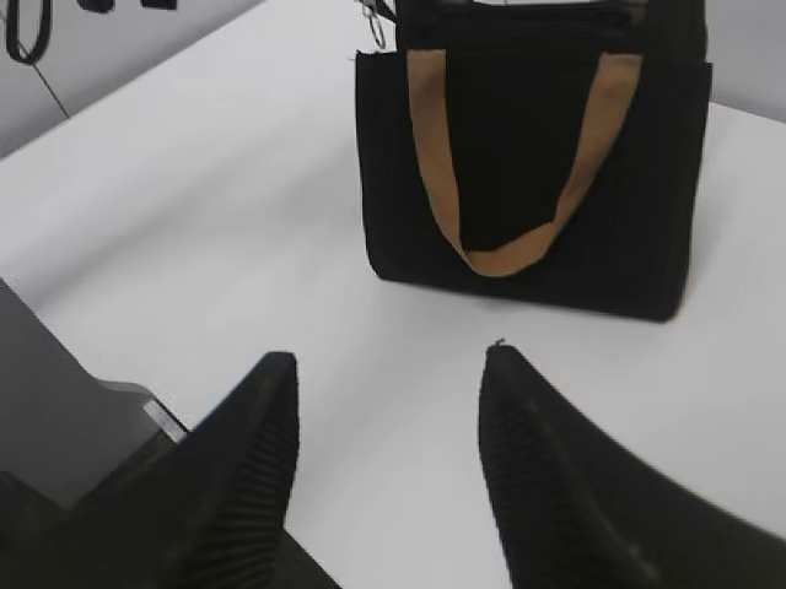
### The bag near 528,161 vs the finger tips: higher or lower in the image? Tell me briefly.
In the image, the bag near 528,161 appears higher than the finger tips.

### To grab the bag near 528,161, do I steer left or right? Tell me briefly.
Going by the photo, right.

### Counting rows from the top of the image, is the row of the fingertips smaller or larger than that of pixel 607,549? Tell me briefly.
The row number is smaller for the fingertips.

